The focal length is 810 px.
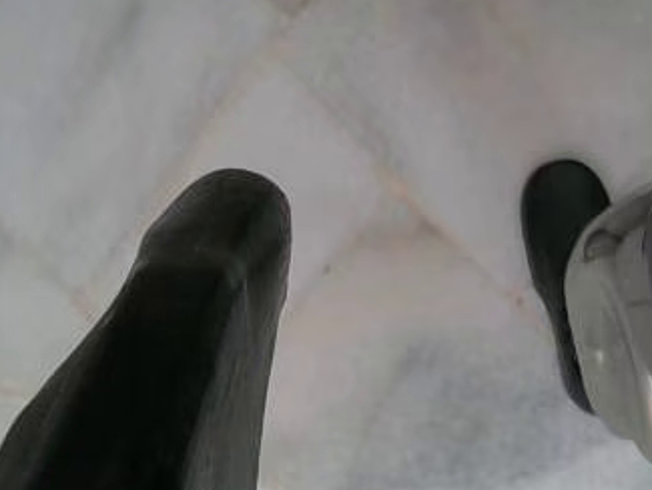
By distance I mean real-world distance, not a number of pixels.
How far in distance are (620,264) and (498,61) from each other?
0.370 metres

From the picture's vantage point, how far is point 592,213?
1.891 feet

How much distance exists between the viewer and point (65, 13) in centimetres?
64.6

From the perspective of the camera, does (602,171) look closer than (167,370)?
No

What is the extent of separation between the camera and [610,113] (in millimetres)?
585

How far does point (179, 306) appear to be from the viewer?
0.238 ft

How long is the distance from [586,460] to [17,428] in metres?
0.610

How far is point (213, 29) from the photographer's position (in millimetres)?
627

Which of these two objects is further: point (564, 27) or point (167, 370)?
point (564, 27)

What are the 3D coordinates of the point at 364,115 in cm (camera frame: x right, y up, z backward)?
(3.0, 9.9, -61.5)

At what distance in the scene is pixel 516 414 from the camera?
61.9cm

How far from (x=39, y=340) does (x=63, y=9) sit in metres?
0.264

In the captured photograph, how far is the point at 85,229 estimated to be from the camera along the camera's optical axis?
0.663 m

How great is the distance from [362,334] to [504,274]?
4.70 inches

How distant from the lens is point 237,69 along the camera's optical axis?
2.059ft

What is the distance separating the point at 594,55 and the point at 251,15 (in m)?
0.264

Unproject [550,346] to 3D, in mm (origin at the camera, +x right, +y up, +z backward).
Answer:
(172, -77, -609)

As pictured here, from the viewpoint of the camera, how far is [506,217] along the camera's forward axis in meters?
0.605

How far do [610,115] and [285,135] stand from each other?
248mm

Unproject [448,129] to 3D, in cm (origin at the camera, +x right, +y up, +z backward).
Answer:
(9.4, 8.8, -60.6)
